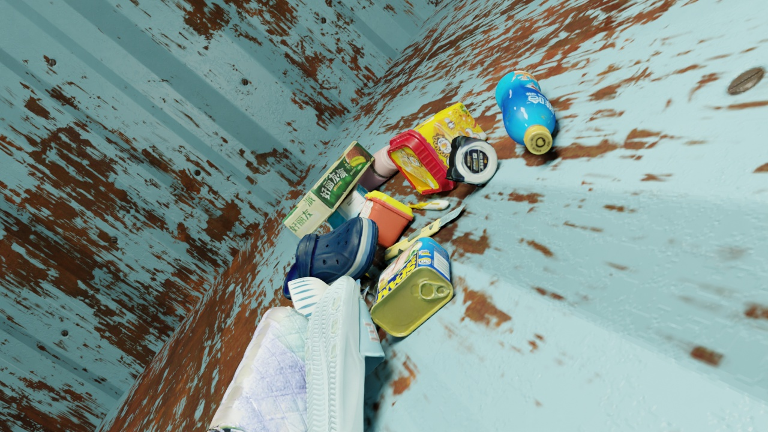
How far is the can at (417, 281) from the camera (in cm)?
67.0
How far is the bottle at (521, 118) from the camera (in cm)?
72.8
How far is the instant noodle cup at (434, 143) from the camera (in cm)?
89.4
